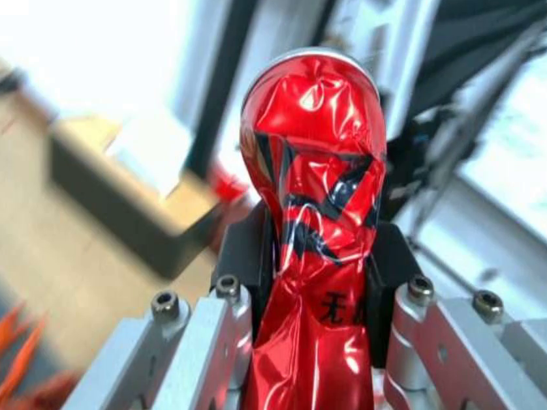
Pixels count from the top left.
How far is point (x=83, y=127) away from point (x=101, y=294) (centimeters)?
22.8 cm
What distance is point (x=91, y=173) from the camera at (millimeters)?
503 mm
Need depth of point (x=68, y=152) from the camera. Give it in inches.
20.2 in
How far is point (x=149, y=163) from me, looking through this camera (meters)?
0.491 m
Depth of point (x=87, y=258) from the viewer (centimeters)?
49.1 cm
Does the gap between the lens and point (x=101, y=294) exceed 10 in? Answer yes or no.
yes
